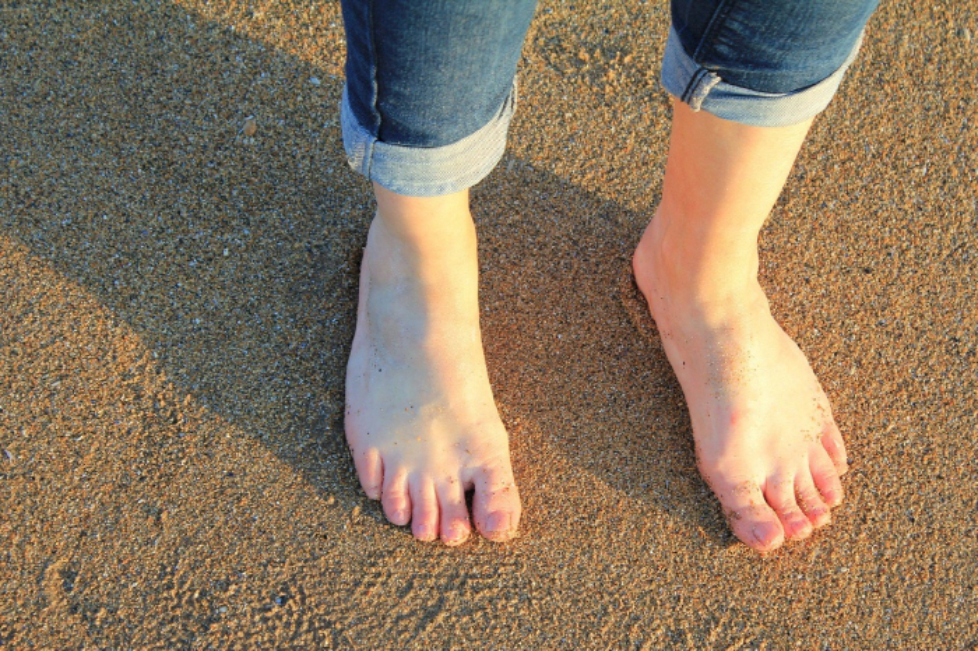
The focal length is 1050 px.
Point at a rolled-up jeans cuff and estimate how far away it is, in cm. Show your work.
Position in the image: (741, 97)
Endpoints: (662, 80), (827, 104)
Span in the image = sqrt((827 - 662)^2 + (104 - 80)^2) = 167 px
Real span: about 10.5 cm
Distance from the camera = focal length * real span / span in the image = 1050 * 10.5 / 167 = 66.0 cm
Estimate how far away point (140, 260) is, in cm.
89.4
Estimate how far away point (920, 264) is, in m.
0.945
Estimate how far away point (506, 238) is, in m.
0.939
